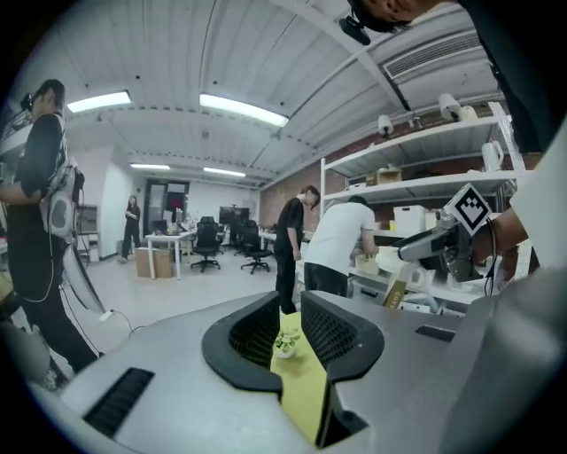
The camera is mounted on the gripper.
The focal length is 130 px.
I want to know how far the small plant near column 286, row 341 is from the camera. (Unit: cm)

About 27.7 cm.

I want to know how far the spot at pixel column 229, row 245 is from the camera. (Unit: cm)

About 520.0 cm.

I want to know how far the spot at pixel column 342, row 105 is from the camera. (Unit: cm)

About 158.2 cm.

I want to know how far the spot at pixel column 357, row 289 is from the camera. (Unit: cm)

About 127.0 cm.

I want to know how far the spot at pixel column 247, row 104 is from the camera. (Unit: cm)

About 129.5 cm.

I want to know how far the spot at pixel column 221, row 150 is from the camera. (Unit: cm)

About 299.5 cm.

